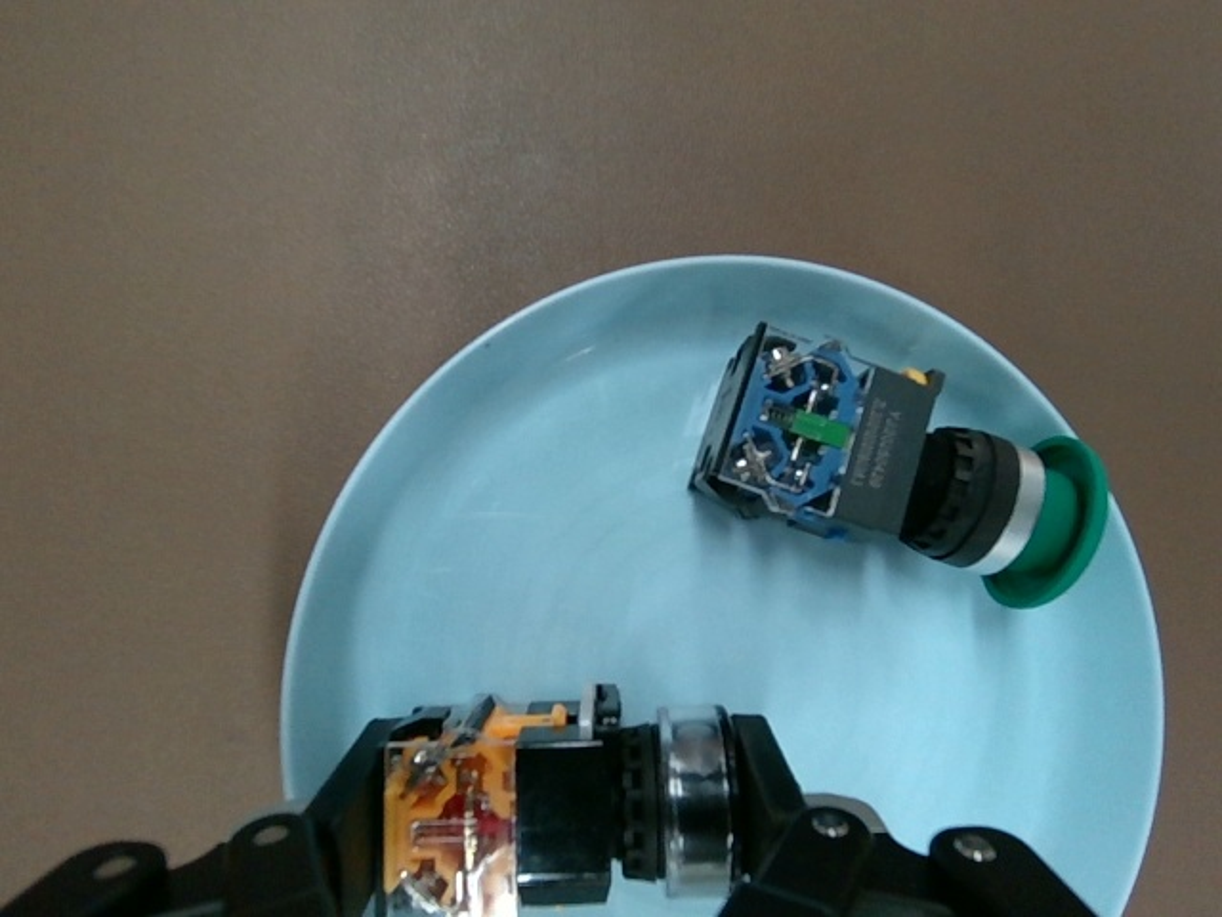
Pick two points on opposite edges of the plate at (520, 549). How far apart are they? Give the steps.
Actual size ≈ 17.5 cm
Edges: (338, 500), (1152, 617)
Size in pixels = √((1152 − 338)² + (617 − 500)²) = 822 px
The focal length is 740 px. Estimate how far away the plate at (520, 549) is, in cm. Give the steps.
Depth = focal length × actual size ÷ size in pixels = 740 × 17.5 ÷ 822 = 15.8 cm
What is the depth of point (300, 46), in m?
0.172
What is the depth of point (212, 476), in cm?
16.1
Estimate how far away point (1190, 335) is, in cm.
19.3
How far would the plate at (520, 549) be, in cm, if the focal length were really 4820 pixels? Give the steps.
Depth = focal length × actual size ÷ size in pixels = 4820 × 17.5 ÷ 822 = 102.6 cm
